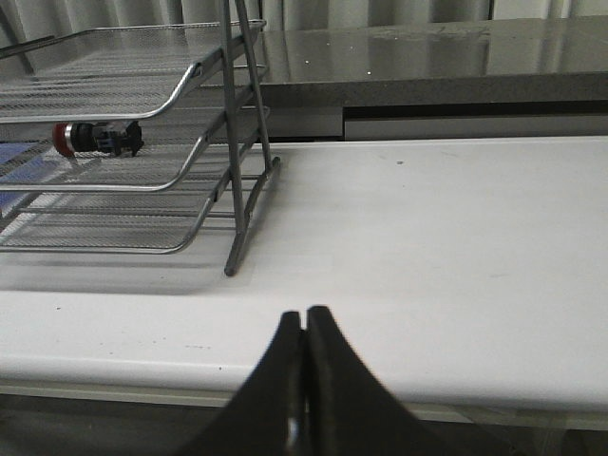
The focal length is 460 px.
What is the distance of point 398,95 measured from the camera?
2.170 ft

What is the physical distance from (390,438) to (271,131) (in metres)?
0.677

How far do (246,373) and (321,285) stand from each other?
0.373 feet

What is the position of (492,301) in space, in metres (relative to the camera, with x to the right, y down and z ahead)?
(0.154, 0.070, 0.389)

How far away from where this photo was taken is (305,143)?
0.741 meters

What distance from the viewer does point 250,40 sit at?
48.9 centimetres

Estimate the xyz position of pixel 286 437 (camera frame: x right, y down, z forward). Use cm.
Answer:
(-0.3, 3.0, 6.4)

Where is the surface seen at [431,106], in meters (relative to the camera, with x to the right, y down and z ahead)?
(0.179, -0.160, 0.672)

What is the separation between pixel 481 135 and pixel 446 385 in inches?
17.97

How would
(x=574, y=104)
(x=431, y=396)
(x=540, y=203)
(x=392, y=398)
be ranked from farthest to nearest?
(x=574, y=104) → (x=540, y=203) → (x=431, y=396) → (x=392, y=398)

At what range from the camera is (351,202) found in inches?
22.05

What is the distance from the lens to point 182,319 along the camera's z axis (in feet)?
1.284

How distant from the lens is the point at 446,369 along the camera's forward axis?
329 mm

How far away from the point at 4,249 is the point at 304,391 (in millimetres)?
472

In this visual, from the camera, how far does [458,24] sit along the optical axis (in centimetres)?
108.2

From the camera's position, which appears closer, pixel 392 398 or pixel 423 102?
pixel 392 398

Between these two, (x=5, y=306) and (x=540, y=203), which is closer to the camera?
(x=5, y=306)

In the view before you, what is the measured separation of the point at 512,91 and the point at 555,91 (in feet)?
0.181

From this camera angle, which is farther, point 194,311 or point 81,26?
point 81,26

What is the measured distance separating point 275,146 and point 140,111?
38.4cm

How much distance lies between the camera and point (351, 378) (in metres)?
0.080

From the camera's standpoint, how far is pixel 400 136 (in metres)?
0.694

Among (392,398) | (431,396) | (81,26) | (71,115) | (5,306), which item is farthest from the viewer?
(81,26)
